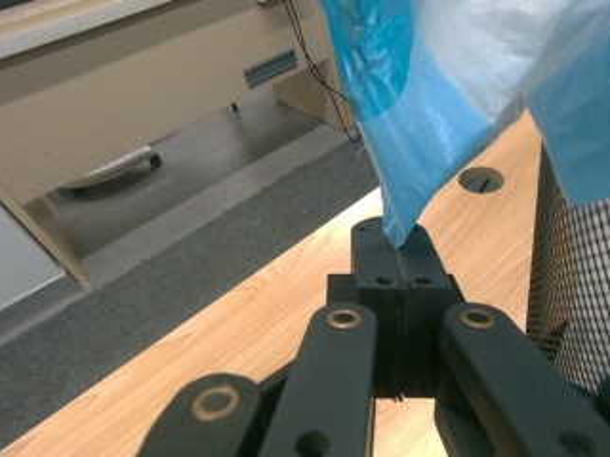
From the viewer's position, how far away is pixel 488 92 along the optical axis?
0.080 metres

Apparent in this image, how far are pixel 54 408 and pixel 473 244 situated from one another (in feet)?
3.720

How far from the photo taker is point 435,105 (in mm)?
83

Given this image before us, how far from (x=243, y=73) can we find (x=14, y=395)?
3.740ft

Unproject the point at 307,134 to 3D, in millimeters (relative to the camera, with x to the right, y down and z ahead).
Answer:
(16, -414, 1823)

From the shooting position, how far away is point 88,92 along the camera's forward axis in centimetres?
119.7

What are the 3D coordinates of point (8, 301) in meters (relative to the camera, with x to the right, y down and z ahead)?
(-0.876, 0.218, 1.306)

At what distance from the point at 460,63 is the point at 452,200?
1.237ft

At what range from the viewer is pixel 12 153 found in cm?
116.8

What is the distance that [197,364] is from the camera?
0.356 m

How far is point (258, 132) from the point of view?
193.2 cm

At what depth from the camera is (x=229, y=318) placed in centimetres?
38.4

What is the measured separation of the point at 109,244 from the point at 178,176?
1.348 feet

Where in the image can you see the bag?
(414, 134)

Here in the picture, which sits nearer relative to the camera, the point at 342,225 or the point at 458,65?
the point at 458,65

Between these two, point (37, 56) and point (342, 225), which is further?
point (37, 56)

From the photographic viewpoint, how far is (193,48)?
129.5 cm

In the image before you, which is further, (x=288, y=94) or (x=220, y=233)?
(x=288, y=94)
